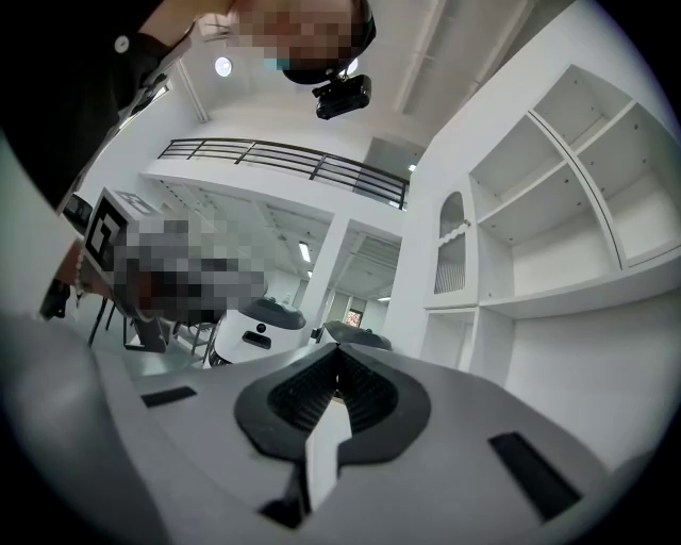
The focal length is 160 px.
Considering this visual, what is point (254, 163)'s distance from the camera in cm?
240.5

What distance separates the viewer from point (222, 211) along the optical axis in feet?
11.43

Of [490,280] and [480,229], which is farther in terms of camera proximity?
[480,229]

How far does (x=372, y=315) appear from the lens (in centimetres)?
582.7

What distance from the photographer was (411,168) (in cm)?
321.4

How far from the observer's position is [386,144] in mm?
3031

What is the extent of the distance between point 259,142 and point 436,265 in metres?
3.63

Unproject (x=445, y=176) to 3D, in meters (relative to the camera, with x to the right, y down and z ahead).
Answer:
(1.013, -0.887, 1.263)

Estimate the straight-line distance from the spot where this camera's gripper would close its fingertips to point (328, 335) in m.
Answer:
1.05

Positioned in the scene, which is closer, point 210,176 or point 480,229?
point 480,229

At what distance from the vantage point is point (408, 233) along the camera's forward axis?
191.6 centimetres

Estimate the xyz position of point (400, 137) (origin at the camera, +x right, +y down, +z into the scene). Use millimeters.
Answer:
(1329, -2867, 2840)

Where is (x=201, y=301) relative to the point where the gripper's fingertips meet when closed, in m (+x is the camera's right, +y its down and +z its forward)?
(-0.117, -0.023, 0.010)

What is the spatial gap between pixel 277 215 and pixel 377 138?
2818 mm

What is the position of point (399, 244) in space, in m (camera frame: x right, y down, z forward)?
(0.885, -0.356, 2.297)

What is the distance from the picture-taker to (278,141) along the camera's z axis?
2728mm

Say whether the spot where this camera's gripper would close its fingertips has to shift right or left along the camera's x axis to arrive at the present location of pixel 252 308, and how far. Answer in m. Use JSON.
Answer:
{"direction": "left", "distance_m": 0.501}

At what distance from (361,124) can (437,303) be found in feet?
13.56

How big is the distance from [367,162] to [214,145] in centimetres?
346.3

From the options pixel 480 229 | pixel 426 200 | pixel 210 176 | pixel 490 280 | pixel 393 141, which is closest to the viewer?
pixel 490 280

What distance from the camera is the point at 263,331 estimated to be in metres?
0.82

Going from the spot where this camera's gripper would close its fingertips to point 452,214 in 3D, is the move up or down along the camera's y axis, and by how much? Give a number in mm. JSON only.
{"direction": "up", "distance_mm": 315}

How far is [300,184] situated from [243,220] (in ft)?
7.91

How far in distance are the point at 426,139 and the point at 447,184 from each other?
2.81m

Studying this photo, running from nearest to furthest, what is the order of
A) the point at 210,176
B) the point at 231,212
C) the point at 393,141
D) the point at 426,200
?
1. the point at 426,200
2. the point at 210,176
3. the point at 393,141
4. the point at 231,212

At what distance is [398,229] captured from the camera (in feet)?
7.02

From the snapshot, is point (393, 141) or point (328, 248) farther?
point (393, 141)
